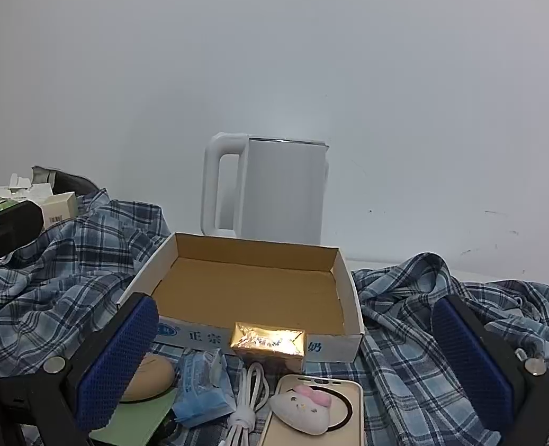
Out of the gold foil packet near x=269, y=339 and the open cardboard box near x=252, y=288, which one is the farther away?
open cardboard box
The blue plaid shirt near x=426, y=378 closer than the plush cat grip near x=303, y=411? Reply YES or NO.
NO.
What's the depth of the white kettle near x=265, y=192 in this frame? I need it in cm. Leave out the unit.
47.1
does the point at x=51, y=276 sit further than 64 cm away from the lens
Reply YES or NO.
NO.
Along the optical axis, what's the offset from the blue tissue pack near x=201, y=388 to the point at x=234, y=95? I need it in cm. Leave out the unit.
36.1
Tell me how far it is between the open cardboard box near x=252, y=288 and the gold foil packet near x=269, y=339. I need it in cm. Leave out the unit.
19.4
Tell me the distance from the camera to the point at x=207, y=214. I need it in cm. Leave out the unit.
47.7
